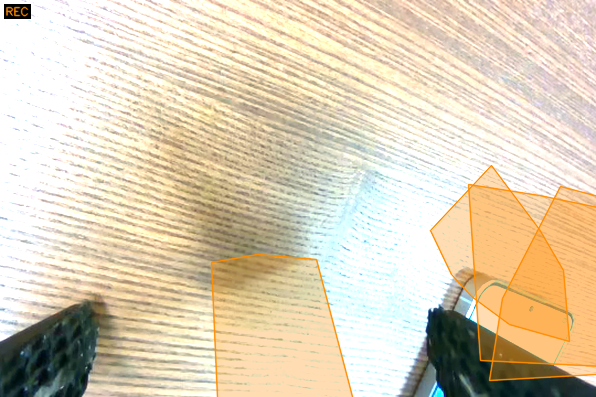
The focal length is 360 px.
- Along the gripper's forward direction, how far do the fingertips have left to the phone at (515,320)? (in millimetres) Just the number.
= 46
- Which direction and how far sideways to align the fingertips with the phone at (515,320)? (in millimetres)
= 109 right
